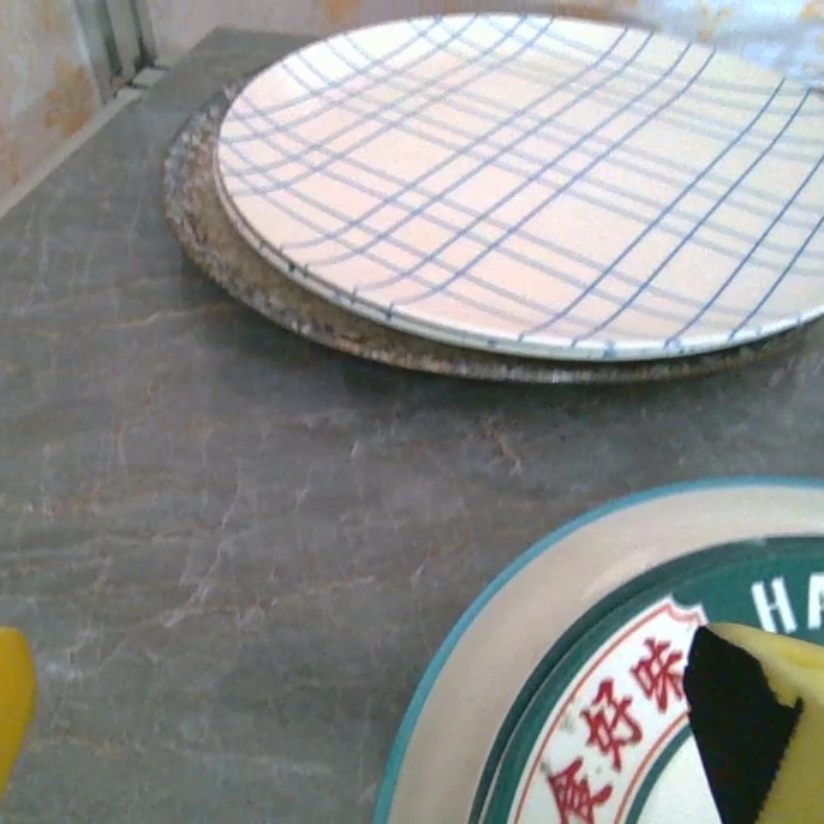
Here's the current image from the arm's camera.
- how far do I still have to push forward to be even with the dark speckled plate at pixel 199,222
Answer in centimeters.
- 17.7 cm.
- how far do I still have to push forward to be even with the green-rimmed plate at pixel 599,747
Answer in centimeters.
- 1.7 cm.
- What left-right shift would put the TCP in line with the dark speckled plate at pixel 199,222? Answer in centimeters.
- Left: 5.5 cm.
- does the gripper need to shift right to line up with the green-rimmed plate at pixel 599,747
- Yes.
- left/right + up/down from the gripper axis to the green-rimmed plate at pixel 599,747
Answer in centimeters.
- Right: 4.7 cm, down: 3.8 cm.
